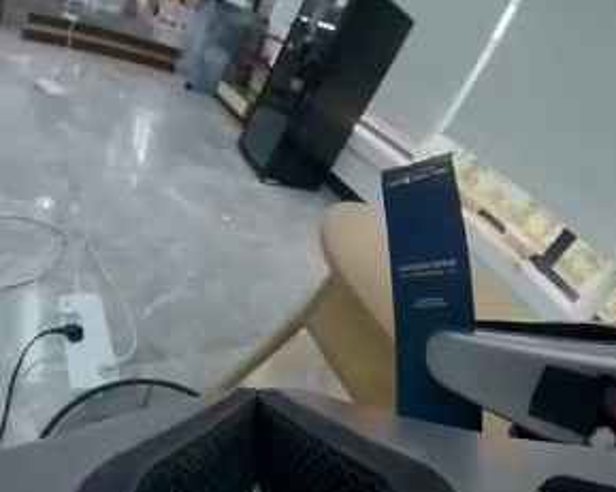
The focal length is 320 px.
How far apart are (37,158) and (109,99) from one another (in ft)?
2.808

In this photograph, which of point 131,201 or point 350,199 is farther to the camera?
point 350,199

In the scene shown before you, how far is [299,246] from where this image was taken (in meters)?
1.259

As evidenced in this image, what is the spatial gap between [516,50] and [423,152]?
2.362 ft

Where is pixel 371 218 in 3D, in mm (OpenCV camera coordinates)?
(104, -44, 525)

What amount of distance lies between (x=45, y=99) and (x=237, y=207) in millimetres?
1106

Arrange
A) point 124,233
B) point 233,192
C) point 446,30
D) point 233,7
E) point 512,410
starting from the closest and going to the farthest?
point 512,410 < point 124,233 < point 233,192 < point 446,30 < point 233,7

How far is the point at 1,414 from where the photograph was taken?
0.340m

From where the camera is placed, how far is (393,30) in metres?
1.315

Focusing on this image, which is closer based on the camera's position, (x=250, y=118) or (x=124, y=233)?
(x=124, y=233)

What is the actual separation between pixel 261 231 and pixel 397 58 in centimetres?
146.6

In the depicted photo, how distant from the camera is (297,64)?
1386 millimetres

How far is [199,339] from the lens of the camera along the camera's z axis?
0.691m

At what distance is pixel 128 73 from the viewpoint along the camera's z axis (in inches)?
78.70

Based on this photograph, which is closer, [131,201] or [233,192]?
[131,201]

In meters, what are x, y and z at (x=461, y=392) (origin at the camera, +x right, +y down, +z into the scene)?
(0.062, 0.058, 0.121)

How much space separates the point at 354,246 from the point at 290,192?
126.1 cm

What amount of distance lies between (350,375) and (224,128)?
74.98 inches

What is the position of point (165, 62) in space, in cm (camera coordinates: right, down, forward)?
(-127.6, -171.6, 252.0)

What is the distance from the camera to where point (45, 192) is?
738 millimetres

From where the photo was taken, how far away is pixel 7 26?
5.554ft

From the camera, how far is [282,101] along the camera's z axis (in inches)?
57.36

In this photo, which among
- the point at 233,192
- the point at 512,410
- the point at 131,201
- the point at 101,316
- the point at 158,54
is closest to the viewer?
the point at 512,410
